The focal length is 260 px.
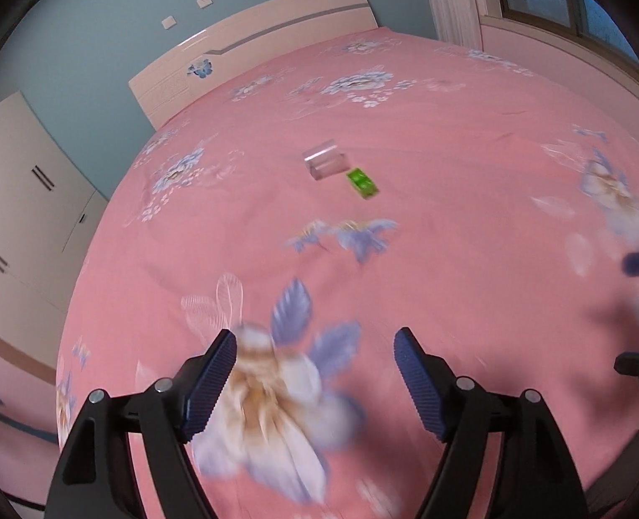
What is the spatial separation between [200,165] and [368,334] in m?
0.619

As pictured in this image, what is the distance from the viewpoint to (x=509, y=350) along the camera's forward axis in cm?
17.3

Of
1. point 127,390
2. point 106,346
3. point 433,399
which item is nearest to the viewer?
point 433,399

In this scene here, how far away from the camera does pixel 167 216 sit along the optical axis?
19.93 inches

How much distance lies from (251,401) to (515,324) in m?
0.271

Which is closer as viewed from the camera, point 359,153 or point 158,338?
point 158,338

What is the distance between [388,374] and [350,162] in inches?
12.40

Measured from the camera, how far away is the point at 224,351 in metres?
0.100

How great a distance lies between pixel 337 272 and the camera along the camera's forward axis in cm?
27.6

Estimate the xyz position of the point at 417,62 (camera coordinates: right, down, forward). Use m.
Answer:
(0.331, -0.669, 0.629)

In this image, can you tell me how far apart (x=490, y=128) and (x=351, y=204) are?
1.015ft

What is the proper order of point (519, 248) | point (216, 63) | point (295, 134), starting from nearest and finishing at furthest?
point (519, 248) < point (295, 134) < point (216, 63)

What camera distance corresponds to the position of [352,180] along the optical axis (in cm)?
33.5

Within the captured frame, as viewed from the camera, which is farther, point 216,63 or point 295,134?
point 216,63

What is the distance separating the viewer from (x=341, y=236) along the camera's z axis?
11.71 inches

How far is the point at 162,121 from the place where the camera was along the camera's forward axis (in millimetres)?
1412

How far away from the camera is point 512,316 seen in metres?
0.189

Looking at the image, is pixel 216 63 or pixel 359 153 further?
pixel 216 63

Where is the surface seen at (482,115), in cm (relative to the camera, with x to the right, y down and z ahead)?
(31.7, -28.3, 36.6)

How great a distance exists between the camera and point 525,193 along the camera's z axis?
251mm

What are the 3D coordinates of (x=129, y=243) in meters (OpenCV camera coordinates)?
(-0.478, -0.044, 0.514)

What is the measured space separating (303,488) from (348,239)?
265 millimetres
